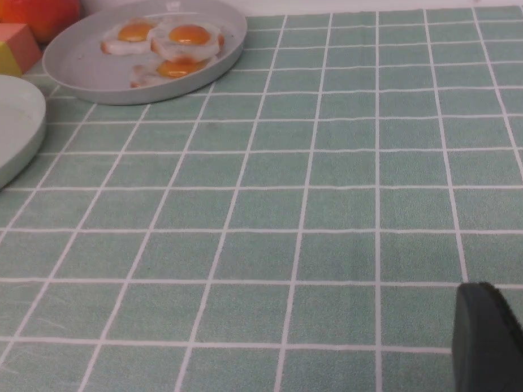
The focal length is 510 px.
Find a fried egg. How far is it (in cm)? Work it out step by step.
Pixel: (187, 40)
Opposite edges: (150, 40), (224, 40)
Span in pixels = 224 - 150 = 74 px
Actual span: about 6.7 cm
Distance = focal length * actual span / span in pixels = 510 * 6.7 / 74 = 46.2 cm
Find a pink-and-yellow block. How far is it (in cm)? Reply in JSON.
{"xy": [1, 53], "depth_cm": 47.1}
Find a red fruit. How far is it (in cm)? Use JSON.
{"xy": [42, 6], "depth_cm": 49.6}
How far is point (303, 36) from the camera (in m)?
0.518
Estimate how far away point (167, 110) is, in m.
0.435
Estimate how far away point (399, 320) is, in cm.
26.9
